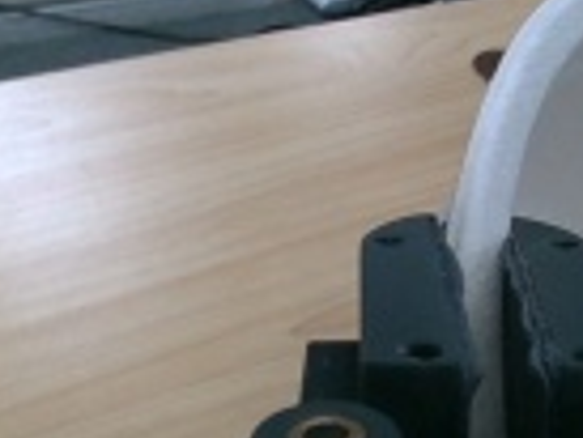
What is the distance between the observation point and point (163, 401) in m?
0.33

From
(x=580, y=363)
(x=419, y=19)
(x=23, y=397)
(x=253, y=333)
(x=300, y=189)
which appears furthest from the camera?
(x=419, y=19)

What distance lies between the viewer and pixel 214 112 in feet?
1.55

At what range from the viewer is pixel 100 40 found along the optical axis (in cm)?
181.3

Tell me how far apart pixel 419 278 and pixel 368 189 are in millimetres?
340

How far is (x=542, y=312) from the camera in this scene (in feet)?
0.29

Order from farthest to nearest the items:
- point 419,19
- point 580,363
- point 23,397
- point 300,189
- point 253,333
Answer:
1. point 419,19
2. point 300,189
3. point 253,333
4. point 23,397
5. point 580,363

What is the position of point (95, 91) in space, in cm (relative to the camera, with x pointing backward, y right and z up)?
(-47.9, -9.4, 6.1)

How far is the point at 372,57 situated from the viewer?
0.54 meters

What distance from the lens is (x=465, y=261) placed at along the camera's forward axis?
11.0cm

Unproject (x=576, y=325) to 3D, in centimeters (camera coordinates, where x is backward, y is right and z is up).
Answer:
(-8.7, 2.8, -1.0)

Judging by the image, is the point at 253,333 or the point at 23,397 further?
the point at 253,333

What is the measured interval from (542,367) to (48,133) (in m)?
0.39

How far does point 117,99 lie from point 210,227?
0.347 feet

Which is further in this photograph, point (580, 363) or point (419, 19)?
point (419, 19)

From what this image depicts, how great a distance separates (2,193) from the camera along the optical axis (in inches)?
16.06

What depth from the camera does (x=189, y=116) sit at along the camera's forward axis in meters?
0.47

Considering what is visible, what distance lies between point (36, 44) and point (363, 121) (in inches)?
55.10

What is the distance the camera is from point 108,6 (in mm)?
1916

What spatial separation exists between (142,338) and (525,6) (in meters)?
0.39

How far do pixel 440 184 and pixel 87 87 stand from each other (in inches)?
7.13

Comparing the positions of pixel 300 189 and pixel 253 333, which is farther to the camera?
pixel 300 189

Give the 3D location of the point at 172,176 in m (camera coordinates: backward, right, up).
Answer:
(-0.429, -0.052, 0.018)
